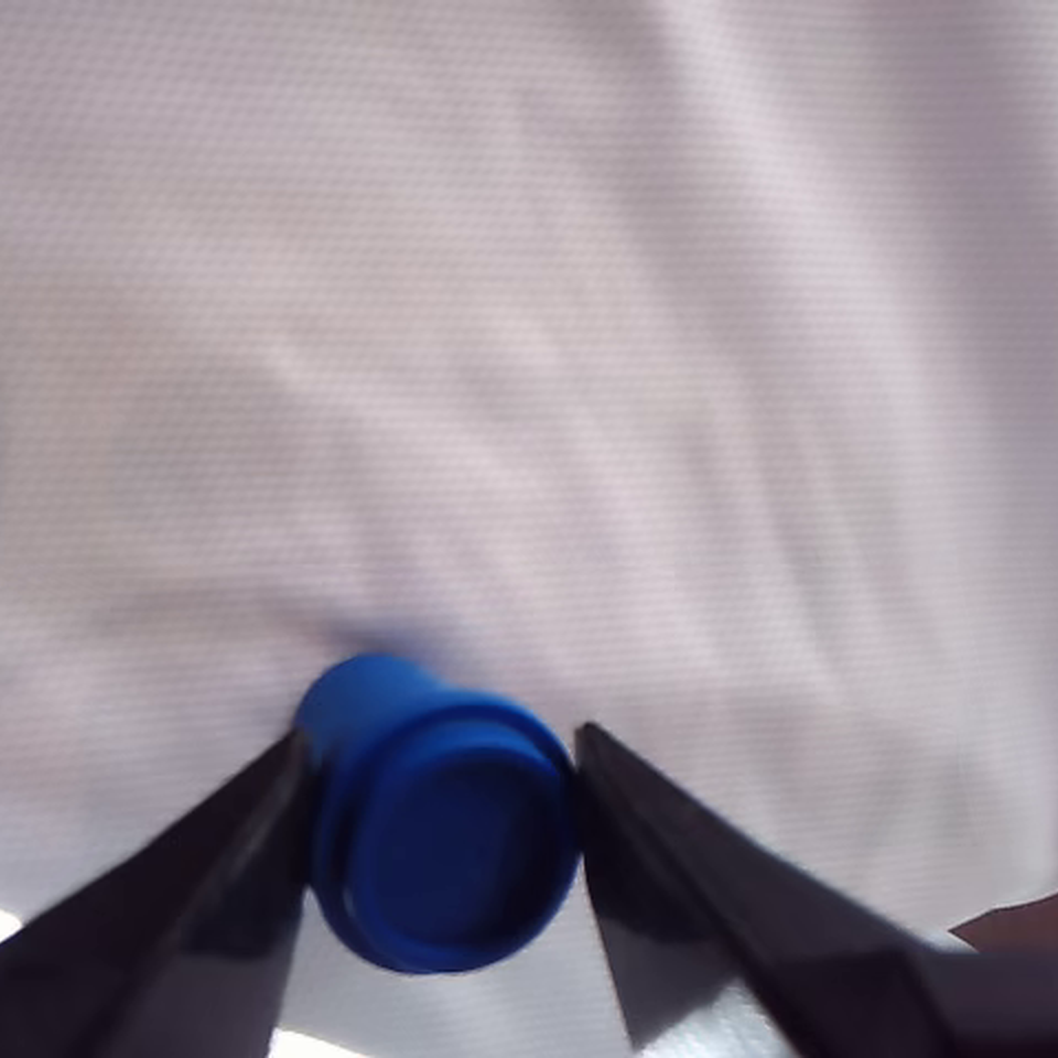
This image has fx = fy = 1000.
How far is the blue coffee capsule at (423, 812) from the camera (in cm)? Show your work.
Actual span: about 3.2 cm
Edges: (311, 823), (575, 799)
Span in pixels = sqrt((575 - 311)^2 + (823 - 799)^2) = 265 px
Distance = focal length * actual span / span in pixels = 1000 * 3.2 / 265 = 12.1 cm
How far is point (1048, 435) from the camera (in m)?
0.191
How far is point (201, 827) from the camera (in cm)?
10.2
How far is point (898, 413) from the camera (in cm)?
18.1
